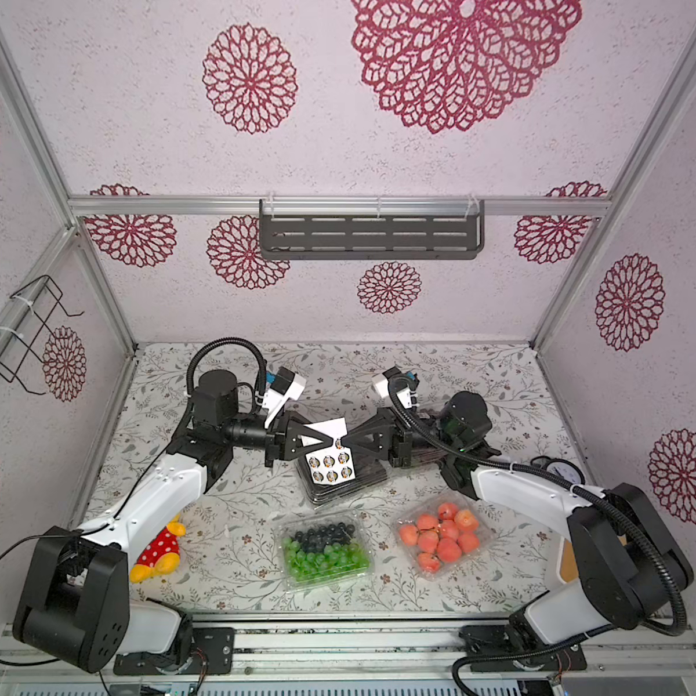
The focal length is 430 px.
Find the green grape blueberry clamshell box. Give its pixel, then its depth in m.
(314, 551), 0.830 m
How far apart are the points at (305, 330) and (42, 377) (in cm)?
66.1
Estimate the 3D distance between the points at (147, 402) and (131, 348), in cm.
23.0
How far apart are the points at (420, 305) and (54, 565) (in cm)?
102.4
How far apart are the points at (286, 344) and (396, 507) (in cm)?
55.8
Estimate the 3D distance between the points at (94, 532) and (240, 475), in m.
0.53
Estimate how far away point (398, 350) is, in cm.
123.2
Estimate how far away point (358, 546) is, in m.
0.82
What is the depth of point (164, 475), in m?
0.56
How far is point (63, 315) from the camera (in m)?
0.89
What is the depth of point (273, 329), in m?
1.25
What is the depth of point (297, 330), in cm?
125.4
